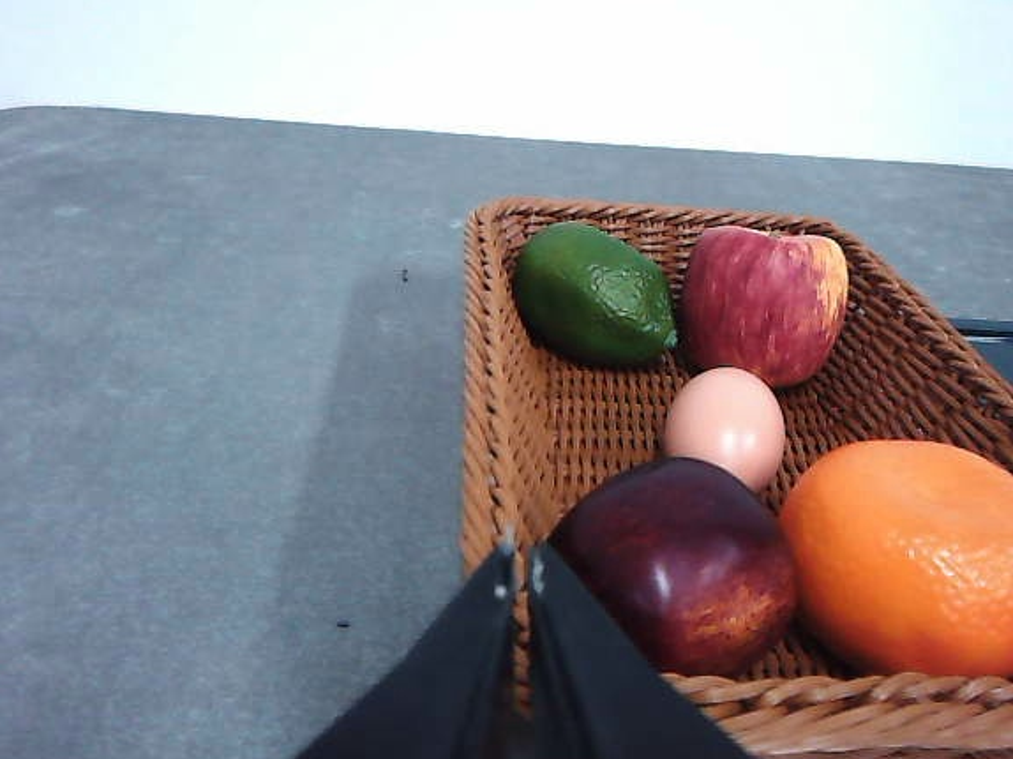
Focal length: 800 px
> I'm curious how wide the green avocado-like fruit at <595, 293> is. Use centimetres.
About 5.8 centimetres
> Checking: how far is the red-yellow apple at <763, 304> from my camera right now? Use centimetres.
About 33.4 centimetres
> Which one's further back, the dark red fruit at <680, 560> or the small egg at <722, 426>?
The small egg
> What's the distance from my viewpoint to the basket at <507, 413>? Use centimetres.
About 25.8 centimetres
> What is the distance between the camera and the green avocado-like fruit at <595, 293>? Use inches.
About 13.8 inches
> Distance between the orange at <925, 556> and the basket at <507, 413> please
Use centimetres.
About 12.5 centimetres
